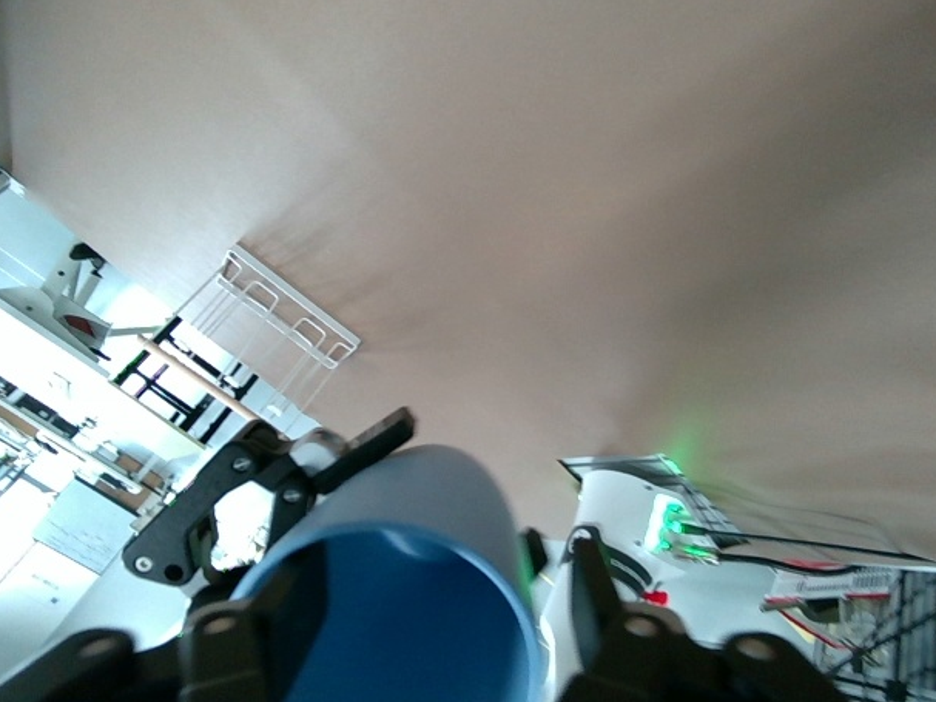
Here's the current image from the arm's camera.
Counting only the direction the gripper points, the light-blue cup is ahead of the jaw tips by 1.9 centimetres.
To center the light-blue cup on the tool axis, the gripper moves 0.9 centimetres to the left and 3.3 centimetres down.
